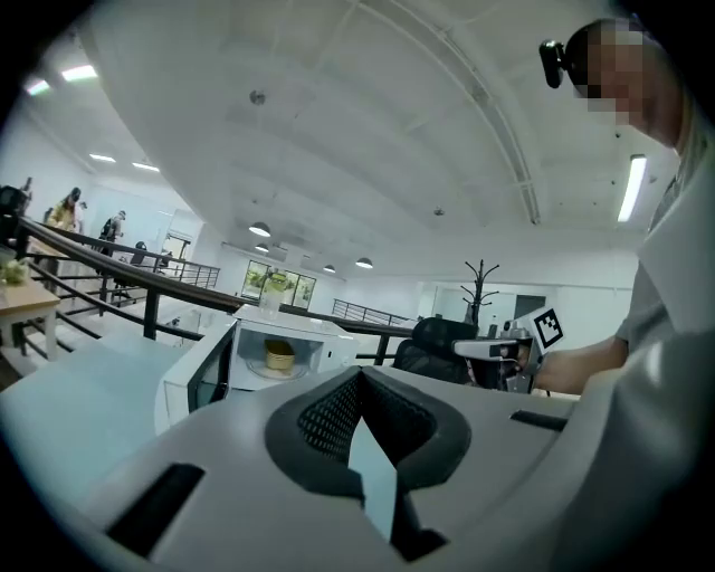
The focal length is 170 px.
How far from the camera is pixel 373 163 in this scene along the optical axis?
275.7 cm

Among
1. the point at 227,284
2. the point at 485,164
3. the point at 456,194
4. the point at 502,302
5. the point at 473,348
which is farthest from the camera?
the point at 227,284

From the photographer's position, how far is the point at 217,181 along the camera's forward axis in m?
2.80

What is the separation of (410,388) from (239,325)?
0.53m

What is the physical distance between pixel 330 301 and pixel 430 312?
379.9 centimetres

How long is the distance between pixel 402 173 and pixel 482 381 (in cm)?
352.3

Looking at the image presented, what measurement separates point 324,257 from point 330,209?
2509 millimetres

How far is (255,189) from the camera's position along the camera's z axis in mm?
3811

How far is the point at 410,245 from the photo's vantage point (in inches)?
204.84

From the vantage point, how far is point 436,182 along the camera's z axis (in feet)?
9.28

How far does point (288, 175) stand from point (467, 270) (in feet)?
16.18

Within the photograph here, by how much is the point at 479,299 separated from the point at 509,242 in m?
3.33

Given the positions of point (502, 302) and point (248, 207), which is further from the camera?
point (248, 207)

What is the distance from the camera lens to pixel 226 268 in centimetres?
569.0

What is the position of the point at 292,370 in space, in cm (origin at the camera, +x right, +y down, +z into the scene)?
(-27.7, 35.0, 62.3)

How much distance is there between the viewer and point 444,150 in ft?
6.92

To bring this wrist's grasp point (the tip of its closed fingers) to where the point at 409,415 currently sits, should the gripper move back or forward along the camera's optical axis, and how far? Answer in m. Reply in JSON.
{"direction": "back", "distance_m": 0.044}

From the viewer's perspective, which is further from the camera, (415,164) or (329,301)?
(329,301)

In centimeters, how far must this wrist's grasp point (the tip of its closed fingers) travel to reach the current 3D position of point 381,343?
118.8

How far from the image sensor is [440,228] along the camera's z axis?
423.7 cm

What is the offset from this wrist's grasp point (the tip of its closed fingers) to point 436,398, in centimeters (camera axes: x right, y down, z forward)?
(2.6, -0.2, -4.6)

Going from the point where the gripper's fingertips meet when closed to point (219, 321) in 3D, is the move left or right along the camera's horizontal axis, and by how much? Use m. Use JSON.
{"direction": "left", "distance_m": 0.372}

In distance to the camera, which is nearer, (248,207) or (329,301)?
(248,207)

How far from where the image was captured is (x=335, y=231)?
18.372 feet

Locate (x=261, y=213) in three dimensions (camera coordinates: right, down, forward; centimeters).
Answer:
(-325.4, -237.0, 493.4)

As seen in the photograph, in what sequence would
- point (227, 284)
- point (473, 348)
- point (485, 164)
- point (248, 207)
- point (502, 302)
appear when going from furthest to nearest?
point (227, 284) > point (248, 207) > point (502, 302) > point (485, 164) > point (473, 348)

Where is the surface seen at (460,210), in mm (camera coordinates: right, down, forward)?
(2308, -1705, 3352)
